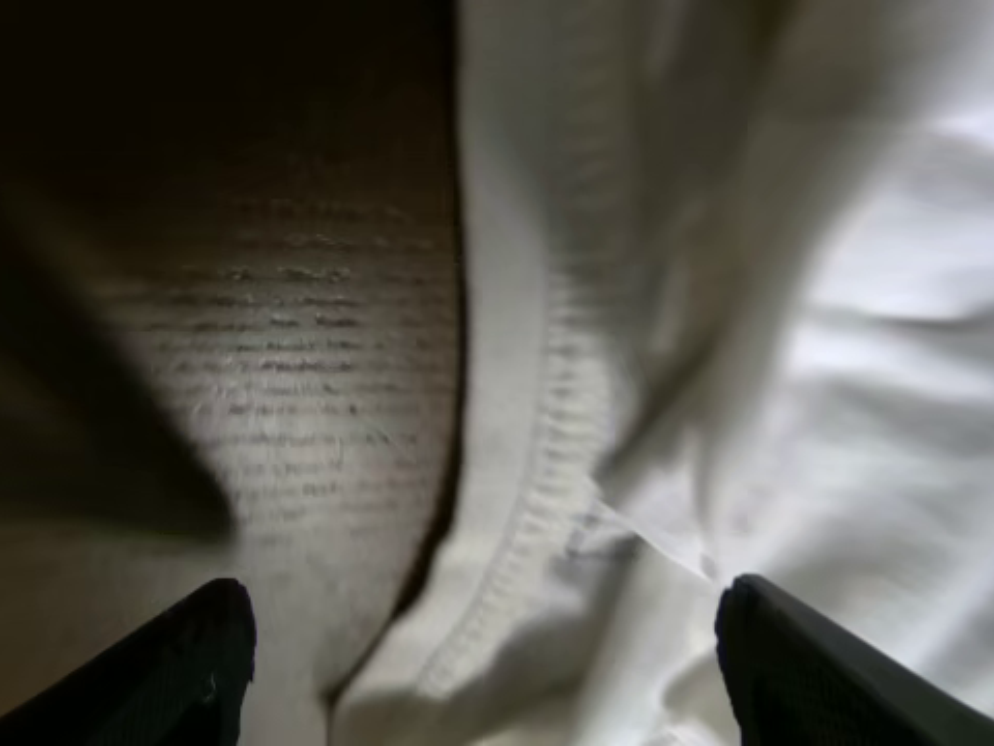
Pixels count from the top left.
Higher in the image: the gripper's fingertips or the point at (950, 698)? The gripper's fingertips.
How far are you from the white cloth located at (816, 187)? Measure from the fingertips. About 75 mm.
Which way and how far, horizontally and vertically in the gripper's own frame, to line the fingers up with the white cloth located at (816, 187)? Right by 46 mm, up by 55 mm.
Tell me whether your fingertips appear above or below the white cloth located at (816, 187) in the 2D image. Below.
